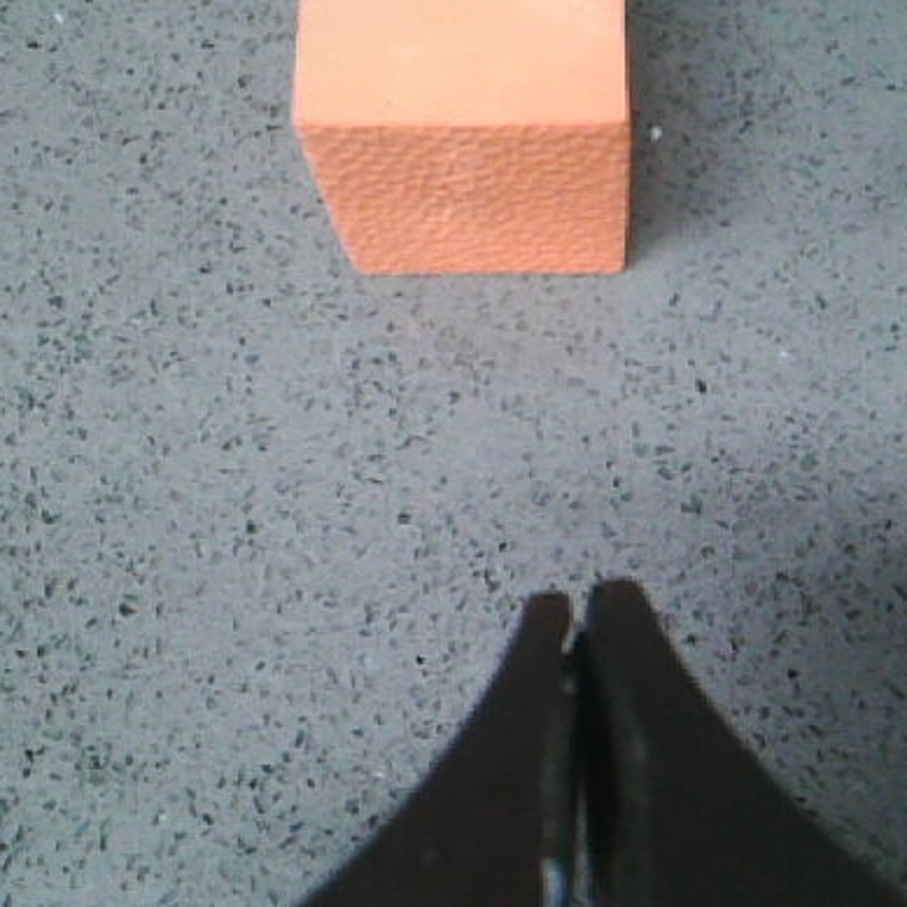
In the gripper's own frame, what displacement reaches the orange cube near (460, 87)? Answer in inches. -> left by 1.0 inches, up by 1.8 inches, forward by 4.2 inches
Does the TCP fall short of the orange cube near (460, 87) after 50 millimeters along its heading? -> yes
